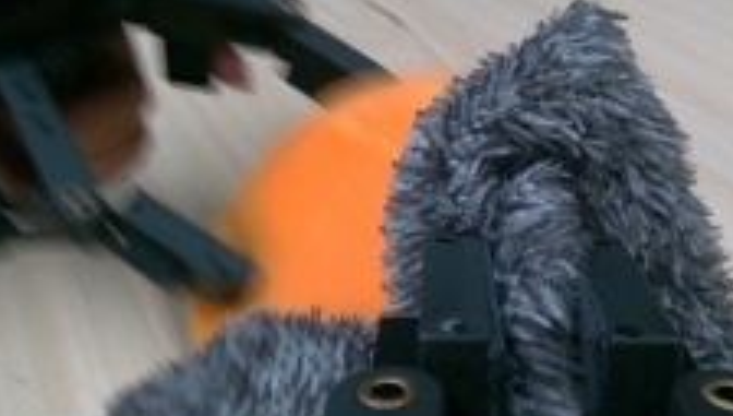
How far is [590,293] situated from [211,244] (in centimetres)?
11.2

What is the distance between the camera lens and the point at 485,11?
39.5 cm

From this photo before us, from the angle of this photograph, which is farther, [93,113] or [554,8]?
[554,8]

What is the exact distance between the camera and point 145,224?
6.90 inches

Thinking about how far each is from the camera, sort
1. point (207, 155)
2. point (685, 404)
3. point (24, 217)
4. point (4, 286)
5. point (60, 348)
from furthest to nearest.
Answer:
1. point (207, 155)
2. point (4, 286)
3. point (60, 348)
4. point (24, 217)
5. point (685, 404)

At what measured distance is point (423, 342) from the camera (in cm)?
7.3

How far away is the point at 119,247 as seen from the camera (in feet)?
0.59

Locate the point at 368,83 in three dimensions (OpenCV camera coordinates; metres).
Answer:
(0.001, -0.035, 0.204)

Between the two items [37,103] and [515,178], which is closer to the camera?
[515,178]

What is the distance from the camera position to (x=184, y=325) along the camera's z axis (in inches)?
10.65

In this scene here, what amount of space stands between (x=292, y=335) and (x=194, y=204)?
0.765 feet

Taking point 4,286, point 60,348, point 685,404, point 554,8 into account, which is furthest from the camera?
point 554,8

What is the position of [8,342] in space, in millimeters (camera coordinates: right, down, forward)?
(-135, 52, 287)

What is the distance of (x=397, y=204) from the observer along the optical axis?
0.11 m

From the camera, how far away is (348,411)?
6.7 cm

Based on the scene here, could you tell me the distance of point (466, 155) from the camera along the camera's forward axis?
0.11 meters

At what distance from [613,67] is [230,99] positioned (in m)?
0.29

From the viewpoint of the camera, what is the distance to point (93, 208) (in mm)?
178

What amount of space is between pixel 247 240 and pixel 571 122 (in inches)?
3.63

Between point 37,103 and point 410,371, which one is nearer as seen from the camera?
point 410,371

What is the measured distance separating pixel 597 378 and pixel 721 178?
0.715 ft

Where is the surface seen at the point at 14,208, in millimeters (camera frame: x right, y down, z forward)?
(-85, 0, 184)

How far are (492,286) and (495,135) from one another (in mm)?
32
